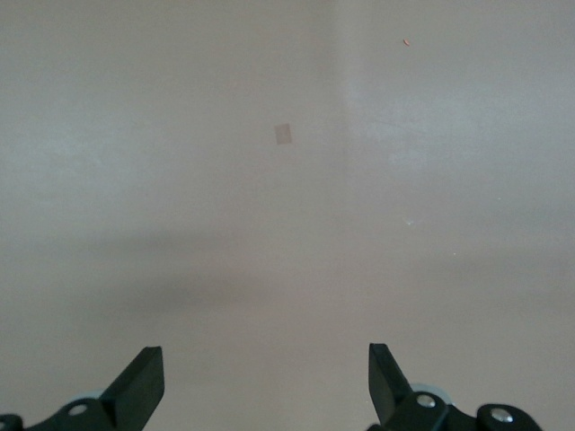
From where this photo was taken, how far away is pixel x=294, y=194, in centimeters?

55.3 cm

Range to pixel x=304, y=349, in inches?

23.1 in

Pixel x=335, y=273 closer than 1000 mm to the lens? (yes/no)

yes

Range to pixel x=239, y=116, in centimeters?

53.7 cm

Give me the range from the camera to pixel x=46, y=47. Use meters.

0.523 m

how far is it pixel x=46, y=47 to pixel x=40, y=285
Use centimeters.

37.6 cm

